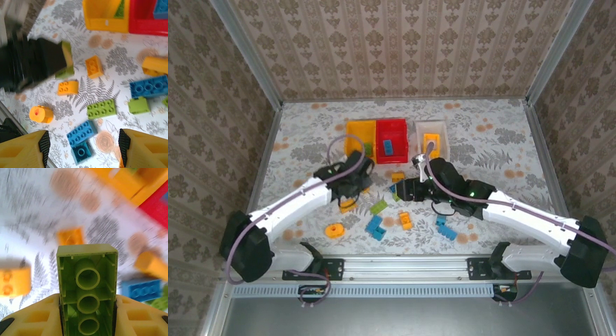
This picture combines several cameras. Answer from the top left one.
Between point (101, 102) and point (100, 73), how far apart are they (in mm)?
68

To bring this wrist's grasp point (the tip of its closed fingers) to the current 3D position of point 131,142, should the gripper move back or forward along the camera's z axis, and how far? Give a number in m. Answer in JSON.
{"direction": "back", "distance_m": 0.020}

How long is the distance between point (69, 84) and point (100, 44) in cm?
13.3

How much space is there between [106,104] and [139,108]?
73 millimetres

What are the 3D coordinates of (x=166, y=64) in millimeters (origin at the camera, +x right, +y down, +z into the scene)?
(137, -33, 227)

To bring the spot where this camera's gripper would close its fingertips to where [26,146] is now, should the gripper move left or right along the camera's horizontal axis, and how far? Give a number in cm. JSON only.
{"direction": "left", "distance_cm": 2.9}

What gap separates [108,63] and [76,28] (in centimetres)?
17.9

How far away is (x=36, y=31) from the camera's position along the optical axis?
55.4 cm

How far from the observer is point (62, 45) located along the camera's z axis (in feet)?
0.670

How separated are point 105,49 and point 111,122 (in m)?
0.178

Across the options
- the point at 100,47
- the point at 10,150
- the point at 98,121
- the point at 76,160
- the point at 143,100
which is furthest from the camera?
the point at 100,47

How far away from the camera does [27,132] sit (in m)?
0.404

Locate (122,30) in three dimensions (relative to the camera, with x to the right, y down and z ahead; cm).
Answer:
(8.4, -11.6, 29.8)

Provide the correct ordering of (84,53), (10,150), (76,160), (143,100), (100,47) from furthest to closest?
(84,53), (100,47), (76,160), (143,100), (10,150)

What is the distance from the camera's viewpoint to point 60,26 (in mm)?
474

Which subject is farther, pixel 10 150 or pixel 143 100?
pixel 143 100

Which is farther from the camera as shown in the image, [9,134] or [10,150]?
[9,134]

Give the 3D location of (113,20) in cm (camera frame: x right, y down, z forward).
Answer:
(6.6, -14.0, 29.9)

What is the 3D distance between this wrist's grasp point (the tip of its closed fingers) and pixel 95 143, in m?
0.213

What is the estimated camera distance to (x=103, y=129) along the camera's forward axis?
286 millimetres

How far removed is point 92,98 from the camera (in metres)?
0.321

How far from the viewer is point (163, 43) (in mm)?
273

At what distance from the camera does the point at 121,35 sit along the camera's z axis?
331mm

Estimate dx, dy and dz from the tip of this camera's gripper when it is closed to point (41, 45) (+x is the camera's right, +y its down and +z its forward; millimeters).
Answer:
(-57, -87, 88)

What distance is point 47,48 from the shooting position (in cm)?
18.4

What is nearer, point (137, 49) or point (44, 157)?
point (44, 157)

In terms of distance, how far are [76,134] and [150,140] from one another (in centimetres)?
24.0
